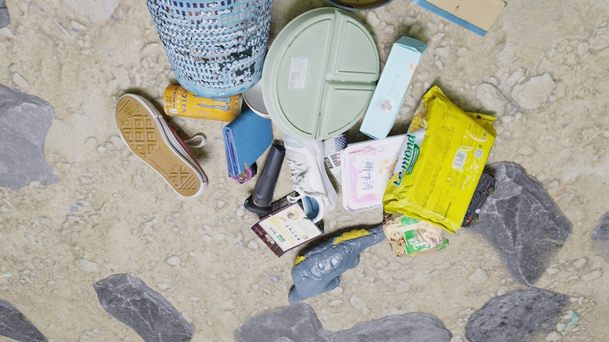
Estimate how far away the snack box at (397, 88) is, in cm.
77.4
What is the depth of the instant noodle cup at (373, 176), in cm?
85.1
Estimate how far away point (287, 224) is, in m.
0.957
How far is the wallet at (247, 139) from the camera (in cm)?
82.0
